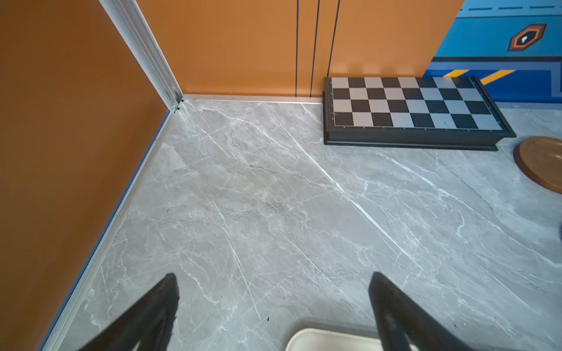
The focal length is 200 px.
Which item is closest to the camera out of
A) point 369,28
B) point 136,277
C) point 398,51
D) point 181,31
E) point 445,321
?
point 445,321

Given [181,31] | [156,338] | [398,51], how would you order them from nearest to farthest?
[156,338]
[398,51]
[181,31]

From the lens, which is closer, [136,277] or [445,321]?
[445,321]

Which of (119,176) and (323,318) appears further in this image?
(119,176)

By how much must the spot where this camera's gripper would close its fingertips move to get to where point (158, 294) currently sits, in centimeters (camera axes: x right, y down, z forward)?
(-4.6, -0.4, -1.4)

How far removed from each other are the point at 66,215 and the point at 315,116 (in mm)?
500

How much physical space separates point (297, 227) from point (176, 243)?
0.670 feet

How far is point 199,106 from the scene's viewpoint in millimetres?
500

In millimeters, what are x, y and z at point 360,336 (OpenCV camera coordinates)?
(110, 195, 250)

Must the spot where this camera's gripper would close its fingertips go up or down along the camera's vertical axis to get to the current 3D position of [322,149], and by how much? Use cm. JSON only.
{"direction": "up", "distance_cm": 9.5}

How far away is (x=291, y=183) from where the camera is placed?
1.207 feet

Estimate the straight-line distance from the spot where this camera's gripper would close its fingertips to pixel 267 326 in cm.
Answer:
22.1

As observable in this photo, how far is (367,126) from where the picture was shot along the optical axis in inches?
14.67

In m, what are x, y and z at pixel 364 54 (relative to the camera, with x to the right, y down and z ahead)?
(0.192, -0.231, 0.414)

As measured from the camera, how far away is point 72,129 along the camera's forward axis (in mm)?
336

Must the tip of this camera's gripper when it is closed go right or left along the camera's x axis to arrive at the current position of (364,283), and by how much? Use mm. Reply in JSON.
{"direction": "right", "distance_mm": 129}

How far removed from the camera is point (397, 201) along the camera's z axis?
0.334m

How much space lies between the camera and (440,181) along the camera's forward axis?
1.134 ft

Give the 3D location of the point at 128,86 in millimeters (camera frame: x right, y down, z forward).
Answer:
(-320, -175, 431)

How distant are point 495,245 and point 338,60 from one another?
404mm

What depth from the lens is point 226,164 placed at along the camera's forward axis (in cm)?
40.2

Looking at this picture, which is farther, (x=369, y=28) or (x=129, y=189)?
(x=129, y=189)

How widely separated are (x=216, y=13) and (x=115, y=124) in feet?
0.973

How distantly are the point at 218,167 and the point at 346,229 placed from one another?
0.861ft

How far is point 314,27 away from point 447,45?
0.852ft

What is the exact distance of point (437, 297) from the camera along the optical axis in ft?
0.864

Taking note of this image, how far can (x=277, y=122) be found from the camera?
450 mm
